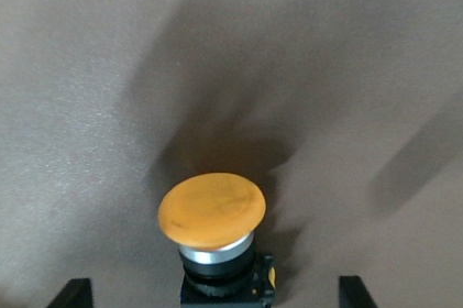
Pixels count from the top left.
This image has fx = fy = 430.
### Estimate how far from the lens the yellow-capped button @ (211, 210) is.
15 centimetres or so.

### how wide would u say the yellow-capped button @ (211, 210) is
About 4 centimetres across.

